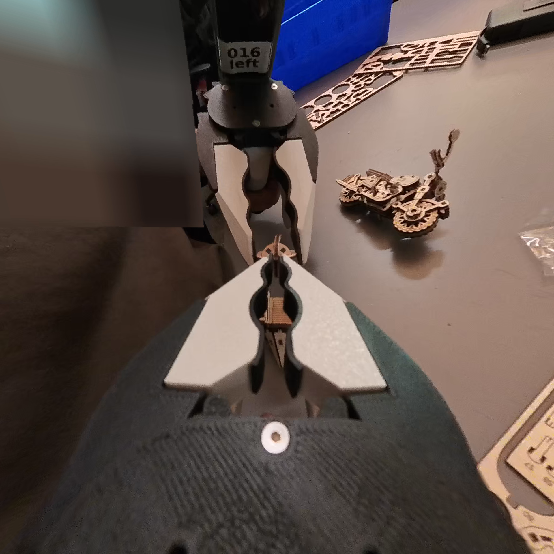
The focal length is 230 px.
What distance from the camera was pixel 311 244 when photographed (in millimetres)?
273

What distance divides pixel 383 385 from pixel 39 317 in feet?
0.689

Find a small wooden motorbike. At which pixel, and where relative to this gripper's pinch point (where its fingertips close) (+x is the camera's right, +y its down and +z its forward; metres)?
(398, 198), offset (0.117, -0.061, 0.071)

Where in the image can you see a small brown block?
[277,314]

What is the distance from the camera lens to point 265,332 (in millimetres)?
209

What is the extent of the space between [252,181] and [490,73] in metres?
0.361

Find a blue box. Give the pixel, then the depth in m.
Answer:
(329, 39), 0.421 m

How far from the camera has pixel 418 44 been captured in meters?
0.395

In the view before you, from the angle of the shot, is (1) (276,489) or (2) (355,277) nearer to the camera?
(1) (276,489)

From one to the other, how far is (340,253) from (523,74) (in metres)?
0.323

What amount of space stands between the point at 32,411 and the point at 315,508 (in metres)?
0.187

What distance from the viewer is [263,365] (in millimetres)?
78

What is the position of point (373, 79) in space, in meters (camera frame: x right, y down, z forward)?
(0.163, -0.334, 0.394)

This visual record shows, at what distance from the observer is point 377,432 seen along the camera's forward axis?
0.051m

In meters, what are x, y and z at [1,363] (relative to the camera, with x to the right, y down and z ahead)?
(-0.163, 0.051, 0.137)

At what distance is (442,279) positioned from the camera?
0.203 metres

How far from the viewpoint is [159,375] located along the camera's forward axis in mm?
66

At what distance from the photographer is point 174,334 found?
79 millimetres

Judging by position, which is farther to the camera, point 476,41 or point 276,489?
point 476,41

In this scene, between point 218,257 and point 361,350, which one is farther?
point 218,257
